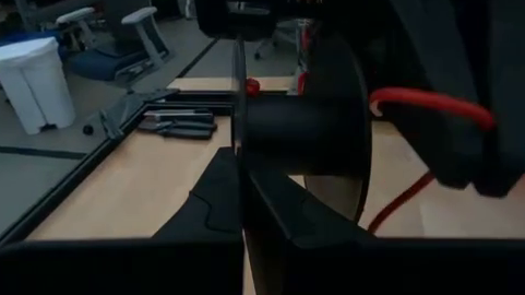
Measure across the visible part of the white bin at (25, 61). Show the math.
Actual span ≈ 38.2 cm
Opposite edges: (7, 93), (65, 78)
Span in pixels = sqrt((65 - 7)^2 + (93 - 78)^2) = 60 px
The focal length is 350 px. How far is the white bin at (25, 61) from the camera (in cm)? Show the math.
Depth = focal length * actual span / span in pixels = 350 * 38.2 / 60 = 222.8 cm
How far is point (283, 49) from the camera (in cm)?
315.8
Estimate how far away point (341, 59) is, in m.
0.121
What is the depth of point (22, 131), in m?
2.565
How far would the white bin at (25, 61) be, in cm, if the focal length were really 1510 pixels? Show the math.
Depth = focal length * actual span / span in pixels = 1510 * 38.2 / 60 = 961.4 cm
